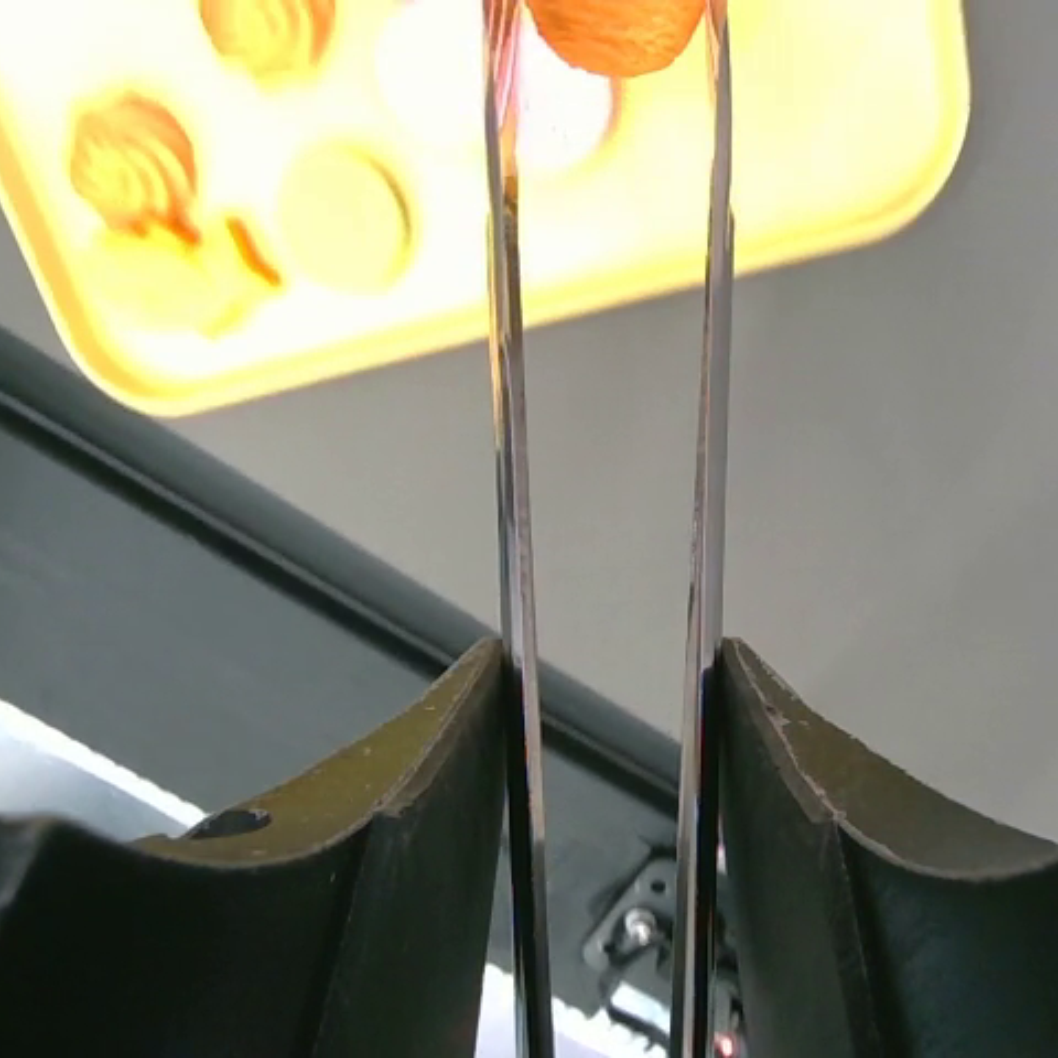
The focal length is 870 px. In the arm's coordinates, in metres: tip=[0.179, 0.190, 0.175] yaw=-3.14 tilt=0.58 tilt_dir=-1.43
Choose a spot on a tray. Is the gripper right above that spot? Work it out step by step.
Tray: at (241, 181)
Going straight down, the gripper lands at: (661, 454)
Offset right in the image ≈ -0.141 m
Offset up in the image ≈ 0.090 m
Image right, in the arm's axes = (cos(yaw), sin(yaw)) = (cos(-3.14), sin(-3.14)) = (-1.000, -0.002)
Image up, in the arm's axes = (-sin(yaw), cos(yaw)) = (0.002, -1.000)
Move = offset right * image right + offset up * image up = -0.141 * (-1.000, -0.002) + 0.090 * (0.002, -1.000) = (0.141, -0.090) m
Goal = tip + move = (0.179, 0.190) + (0.141, -0.090) = (0.320, 0.100) m
Distance to move = sqrt(0.141^2 + (-0.090)^2) = 0.167 m
Lined up (within 0.02 m)? 0.167 >= 0.02, so no
